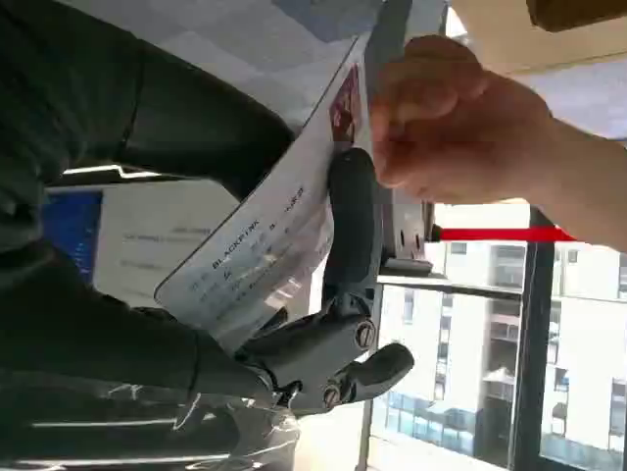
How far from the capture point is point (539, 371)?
8.736 feet

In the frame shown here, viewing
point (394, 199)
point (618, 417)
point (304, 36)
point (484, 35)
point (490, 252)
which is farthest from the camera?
point (490, 252)

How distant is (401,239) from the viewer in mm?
1207

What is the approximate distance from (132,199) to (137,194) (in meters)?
0.07

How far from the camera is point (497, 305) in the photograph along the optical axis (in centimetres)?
301.1

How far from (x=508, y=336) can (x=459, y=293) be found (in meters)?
0.45

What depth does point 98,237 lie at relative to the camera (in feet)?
12.82

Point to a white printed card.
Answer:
(263, 246)

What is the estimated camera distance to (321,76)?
220.2 centimetres

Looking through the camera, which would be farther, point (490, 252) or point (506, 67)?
point (490, 252)

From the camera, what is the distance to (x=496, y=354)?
2969 mm

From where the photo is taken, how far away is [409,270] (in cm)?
122.6

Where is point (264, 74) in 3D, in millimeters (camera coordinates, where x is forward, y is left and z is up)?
(2261, 259, 854)

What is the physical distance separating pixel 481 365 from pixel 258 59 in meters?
2.52

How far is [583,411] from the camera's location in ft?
8.32

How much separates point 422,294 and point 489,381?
2.574 ft

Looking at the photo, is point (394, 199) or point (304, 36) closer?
point (394, 199)

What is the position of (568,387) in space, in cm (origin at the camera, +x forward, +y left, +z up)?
(259.6, -162.7, -96.6)
